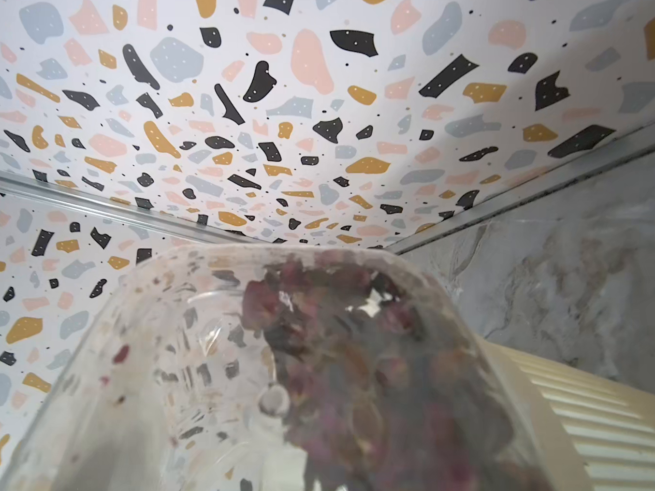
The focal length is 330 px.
[INFO] 3D dist the surface at x=631, y=359 to the surface at x=511, y=203: 9 inches
[INFO] depth of the surface at x=571, y=114: 16 inches
[INFO] depth at the surface at x=27, y=209: 22 inches
[INFO] range to the surface at x=283, y=111: 16 inches
[INFO] the surface at x=514, y=153 distance from lens: 18 inches
[INFO] depth gap the surface at x=511, y=203 vs the surface at x=631, y=359: 7 inches
